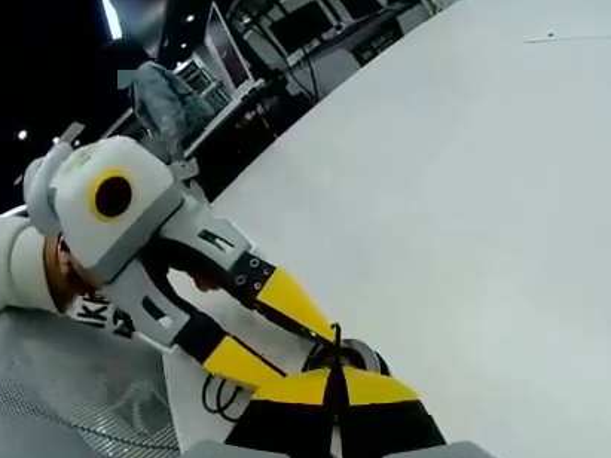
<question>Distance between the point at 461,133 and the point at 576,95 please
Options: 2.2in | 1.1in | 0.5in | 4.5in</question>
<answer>4.5in</answer>
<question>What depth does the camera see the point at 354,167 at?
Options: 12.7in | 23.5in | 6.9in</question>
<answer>12.7in</answer>
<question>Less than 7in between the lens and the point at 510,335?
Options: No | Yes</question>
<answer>Yes</answer>
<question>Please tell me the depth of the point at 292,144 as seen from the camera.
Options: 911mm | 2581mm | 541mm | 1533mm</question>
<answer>541mm</answer>
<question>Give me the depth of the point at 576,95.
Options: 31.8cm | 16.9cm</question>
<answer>16.9cm</answer>
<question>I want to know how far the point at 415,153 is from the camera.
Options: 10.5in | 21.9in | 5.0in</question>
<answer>10.5in</answer>
